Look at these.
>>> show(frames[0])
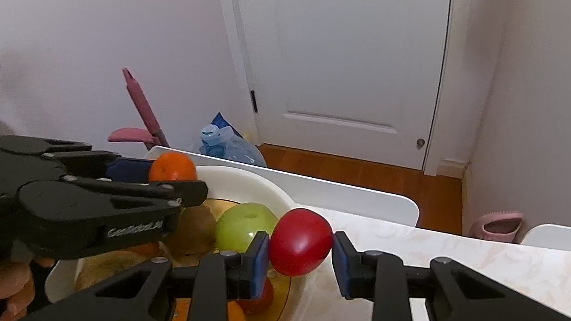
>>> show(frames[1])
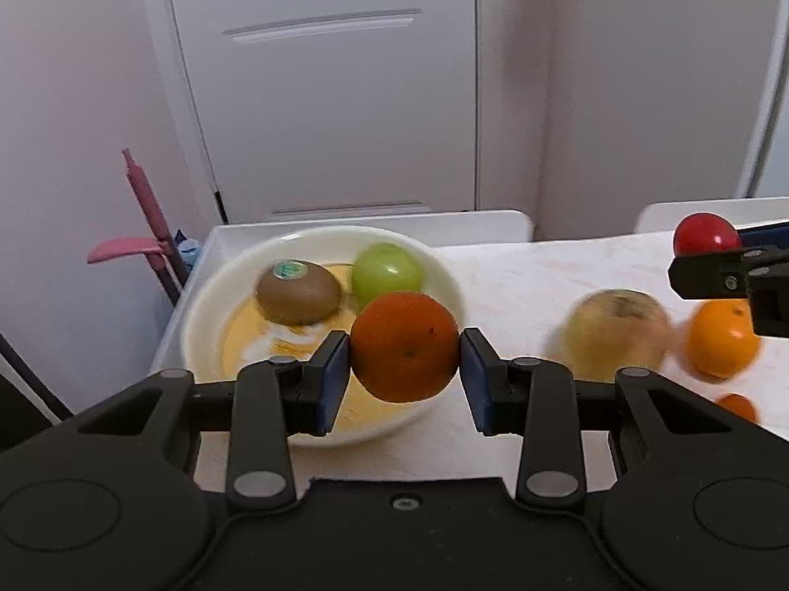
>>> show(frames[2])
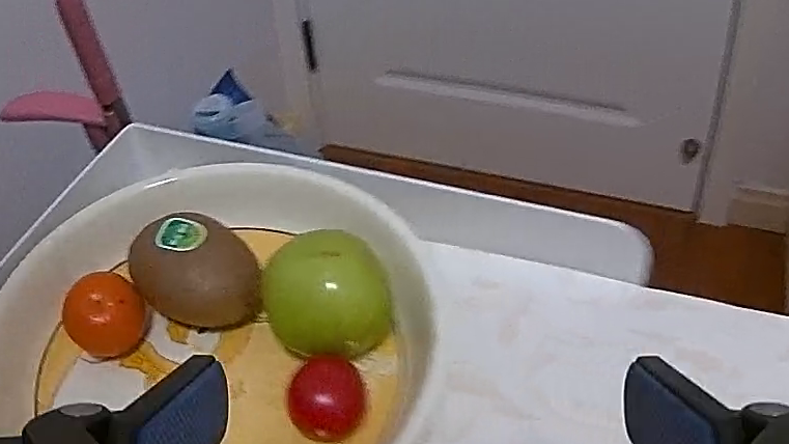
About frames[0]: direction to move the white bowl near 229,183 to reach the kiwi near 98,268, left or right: left
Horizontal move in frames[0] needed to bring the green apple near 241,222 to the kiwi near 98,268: left.
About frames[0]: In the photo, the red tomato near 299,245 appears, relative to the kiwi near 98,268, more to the right.
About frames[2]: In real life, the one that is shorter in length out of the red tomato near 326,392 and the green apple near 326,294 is the red tomato.
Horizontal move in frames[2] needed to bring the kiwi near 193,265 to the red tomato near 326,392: right.
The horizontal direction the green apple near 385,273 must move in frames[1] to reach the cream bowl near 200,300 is left.
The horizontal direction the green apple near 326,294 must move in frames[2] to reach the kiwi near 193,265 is left.
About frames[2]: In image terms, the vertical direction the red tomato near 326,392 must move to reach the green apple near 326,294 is up.
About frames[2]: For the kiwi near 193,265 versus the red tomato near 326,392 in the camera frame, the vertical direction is up.
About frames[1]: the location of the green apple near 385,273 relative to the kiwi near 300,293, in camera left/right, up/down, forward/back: 6.1cm right, 1.5cm up and 0.4cm back
